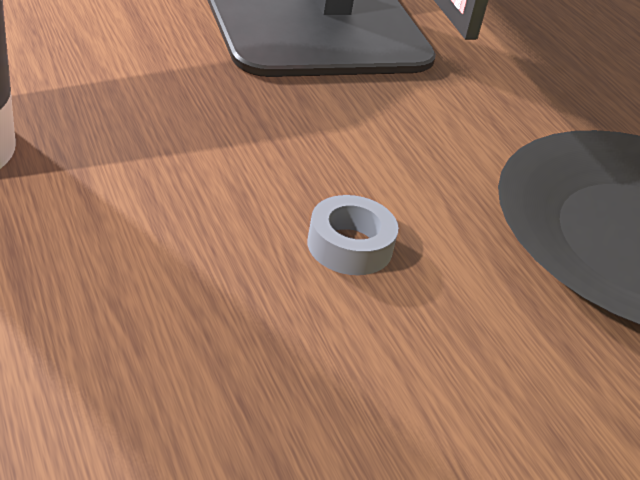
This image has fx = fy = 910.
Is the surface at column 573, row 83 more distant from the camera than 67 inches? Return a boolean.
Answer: false
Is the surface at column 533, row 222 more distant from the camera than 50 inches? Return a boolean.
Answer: false
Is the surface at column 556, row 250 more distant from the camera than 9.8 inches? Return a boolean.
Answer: true
